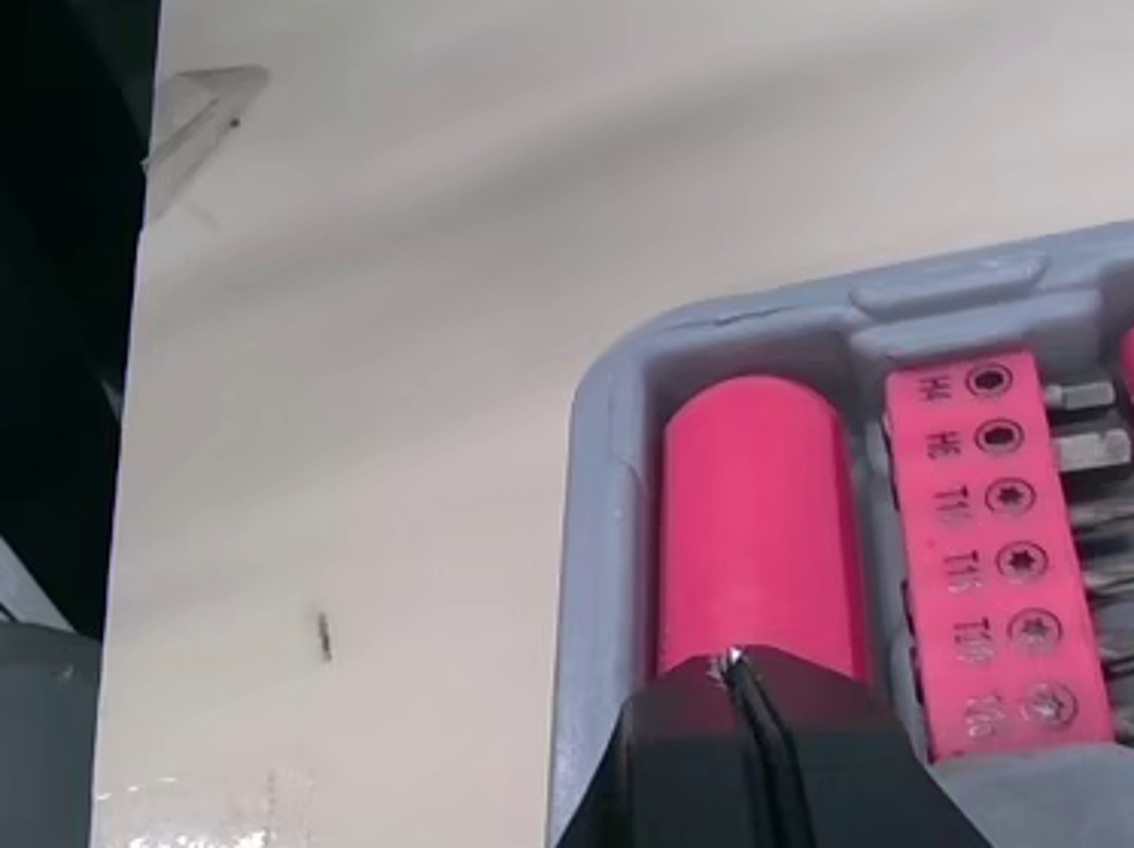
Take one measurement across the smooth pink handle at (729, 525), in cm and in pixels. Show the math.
True size: about 2.1 cm
Opposite edges: (661, 524), (855, 528)
Size in the image = sqrt((855 - 661)^2 + (528 - 524)^2) = 194 px
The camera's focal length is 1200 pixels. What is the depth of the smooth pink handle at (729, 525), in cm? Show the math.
Depth = focal length * true size / size in the image = 1200 * 2.1 / 194 = 13.0 cm
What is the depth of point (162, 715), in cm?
15.7
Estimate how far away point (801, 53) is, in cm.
19.6
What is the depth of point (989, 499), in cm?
12.5
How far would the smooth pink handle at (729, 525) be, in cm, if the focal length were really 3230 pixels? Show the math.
Depth = focal length * true size / size in the image = 3230 * 2.1 / 194 = 35.0 cm
